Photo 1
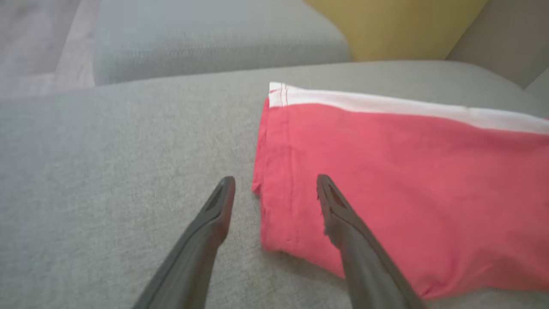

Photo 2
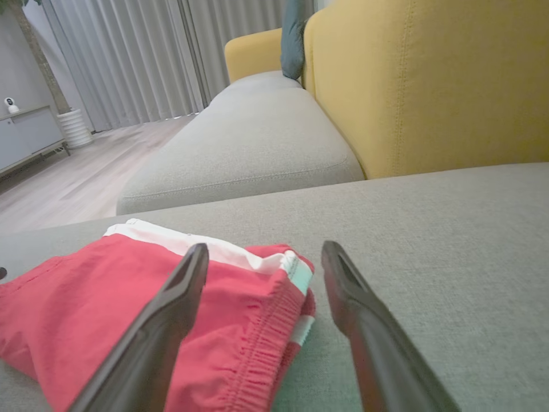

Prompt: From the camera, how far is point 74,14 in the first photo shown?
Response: 111.4 cm

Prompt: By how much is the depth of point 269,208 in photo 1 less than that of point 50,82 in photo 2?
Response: 274.6 cm

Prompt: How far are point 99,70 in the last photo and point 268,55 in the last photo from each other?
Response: 230.8 cm

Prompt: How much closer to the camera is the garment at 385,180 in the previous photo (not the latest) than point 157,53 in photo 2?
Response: 323.5 cm

